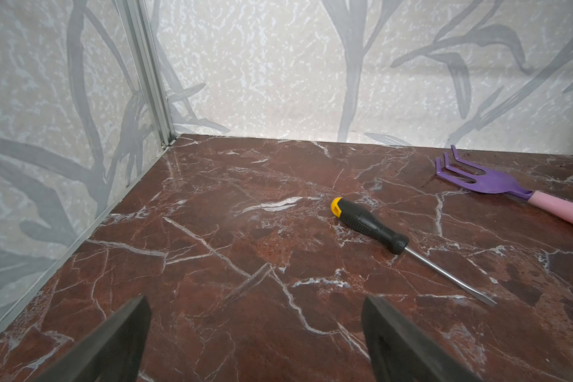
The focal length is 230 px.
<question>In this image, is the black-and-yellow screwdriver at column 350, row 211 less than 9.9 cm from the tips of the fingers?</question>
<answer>Nope</answer>
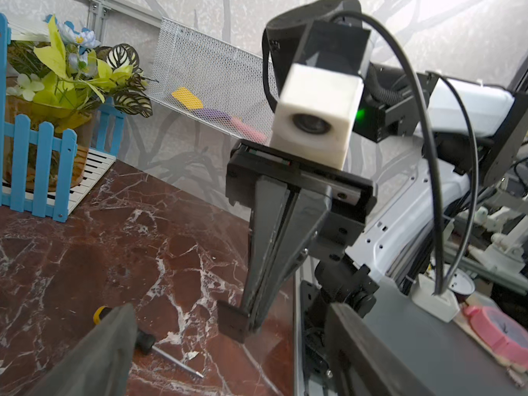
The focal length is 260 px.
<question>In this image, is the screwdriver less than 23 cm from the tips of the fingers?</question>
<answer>Nope</answer>
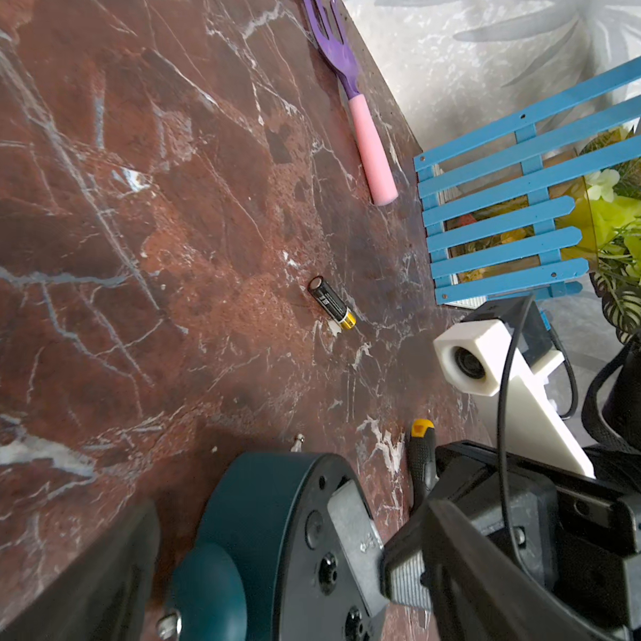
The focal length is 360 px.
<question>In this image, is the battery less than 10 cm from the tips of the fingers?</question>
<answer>Nope</answer>
